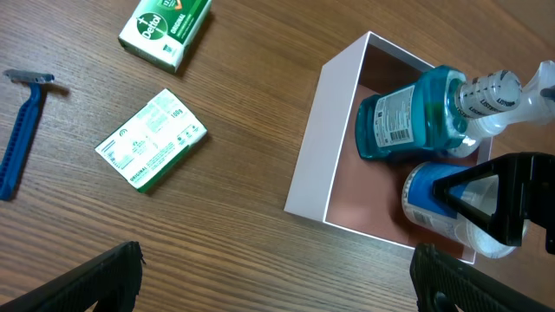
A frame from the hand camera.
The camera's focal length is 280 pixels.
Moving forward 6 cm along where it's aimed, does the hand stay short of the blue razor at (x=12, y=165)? Yes.
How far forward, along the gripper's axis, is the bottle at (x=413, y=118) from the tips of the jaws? Approximately 19 cm.
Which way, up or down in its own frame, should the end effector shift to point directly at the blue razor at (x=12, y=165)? Down.
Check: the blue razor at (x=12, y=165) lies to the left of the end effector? Yes.
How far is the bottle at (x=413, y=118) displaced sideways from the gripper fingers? 13 cm right.
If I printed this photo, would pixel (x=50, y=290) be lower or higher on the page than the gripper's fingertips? Lower.
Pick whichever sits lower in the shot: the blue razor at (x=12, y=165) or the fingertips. The fingertips.
